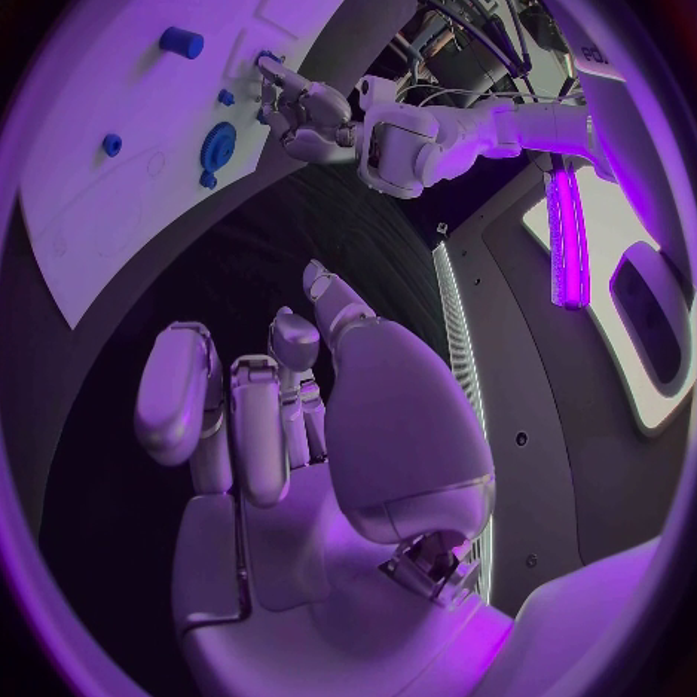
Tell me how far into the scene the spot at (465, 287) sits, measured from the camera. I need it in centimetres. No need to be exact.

192 centimetres

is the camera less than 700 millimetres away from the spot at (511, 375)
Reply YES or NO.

NO

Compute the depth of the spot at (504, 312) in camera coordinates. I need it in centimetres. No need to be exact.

145 centimetres

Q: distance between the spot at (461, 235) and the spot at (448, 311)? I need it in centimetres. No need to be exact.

107 centimetres

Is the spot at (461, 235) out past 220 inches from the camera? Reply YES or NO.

NO

